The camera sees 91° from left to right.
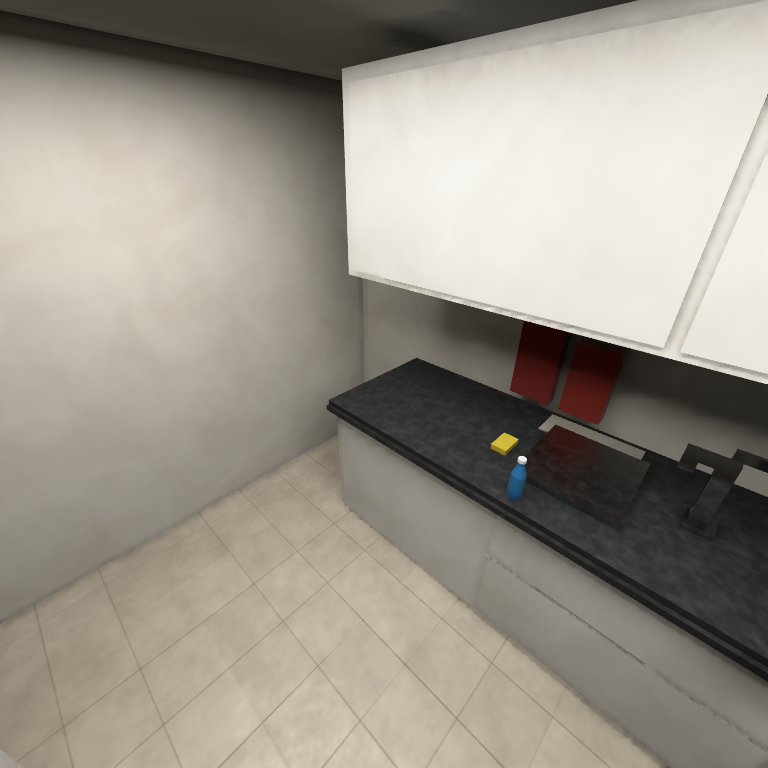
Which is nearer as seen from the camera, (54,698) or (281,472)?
(54,698)

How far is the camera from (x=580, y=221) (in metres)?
1.135

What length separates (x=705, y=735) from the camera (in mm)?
1325

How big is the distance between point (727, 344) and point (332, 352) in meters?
2.426

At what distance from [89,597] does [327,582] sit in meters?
1.317

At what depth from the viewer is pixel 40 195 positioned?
60.60 inches

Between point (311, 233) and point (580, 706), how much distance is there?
9.583 feet

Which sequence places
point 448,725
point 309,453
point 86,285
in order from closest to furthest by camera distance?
point 448,725 < point 86,285 < point 309,453

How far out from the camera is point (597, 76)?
3.254 feet

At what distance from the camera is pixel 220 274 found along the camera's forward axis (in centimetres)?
217.3

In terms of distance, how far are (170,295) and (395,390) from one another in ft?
4.454

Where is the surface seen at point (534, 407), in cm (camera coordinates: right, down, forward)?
(87.5, 13.7, 219.6)

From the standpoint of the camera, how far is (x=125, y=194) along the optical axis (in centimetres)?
173.5

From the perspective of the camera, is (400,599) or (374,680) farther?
(400,599)

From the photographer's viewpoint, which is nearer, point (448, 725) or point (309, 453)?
point (448, 725)

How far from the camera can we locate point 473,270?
144.0 centimetres

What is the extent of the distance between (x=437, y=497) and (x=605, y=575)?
2.575 feet

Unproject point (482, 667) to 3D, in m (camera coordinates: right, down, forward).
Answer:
(0.477, 1.374, 1.831)

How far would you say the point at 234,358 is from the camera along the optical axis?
2.422m

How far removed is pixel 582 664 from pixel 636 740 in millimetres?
385

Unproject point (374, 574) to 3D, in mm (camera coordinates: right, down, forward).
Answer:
(-56, 1132, 2246)

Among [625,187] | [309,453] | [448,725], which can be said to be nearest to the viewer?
[625,187]

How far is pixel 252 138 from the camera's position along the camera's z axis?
204.3 cm
